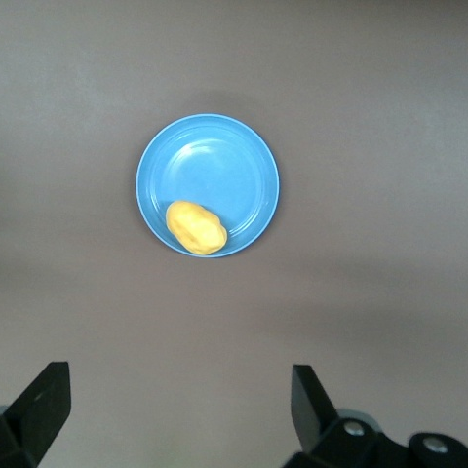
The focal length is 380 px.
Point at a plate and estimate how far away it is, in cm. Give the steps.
Pixel: (208, 160)
Opposite edges: (136, 185), (278, 185)
Apparent size = 278 − 136 = 142 px
Actual size ≈ 19.9 cm
Depth = focal length × actual size ÷ apparent size = 380 × 19.9 ÷ 142 = 53.3 cm
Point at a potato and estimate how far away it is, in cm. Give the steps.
Pixel: (199, 229)
Opposite edges: (172, 203), (219, 249)
Apparent size = √((219 − 172)² + (249 − 203)²) = 66 px
Actual size ≈ 8.9 cm
Depth = focal length × actual size ÷ apparent size = 380 × 8.9 ÷ 66 = 51.2 cm
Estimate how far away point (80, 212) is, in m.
0.567
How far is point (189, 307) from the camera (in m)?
0.582
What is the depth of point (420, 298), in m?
0.560
